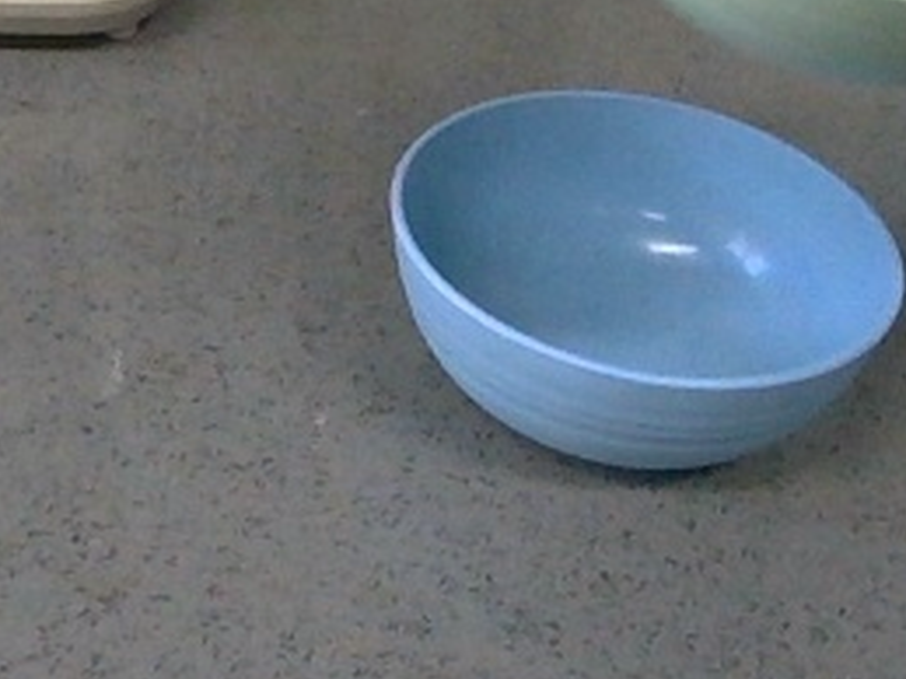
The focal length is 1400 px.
In this gripper camera view, is the blue bowl at 655,278 too wide to fit between fingers that open to 80 millimeters?
A: No
B: Yes
Answer: B
Pick right or left: which way should the blue bowl at 655,278 move to be centred horizontally in this photo?
A: right
B: left
Answer: B
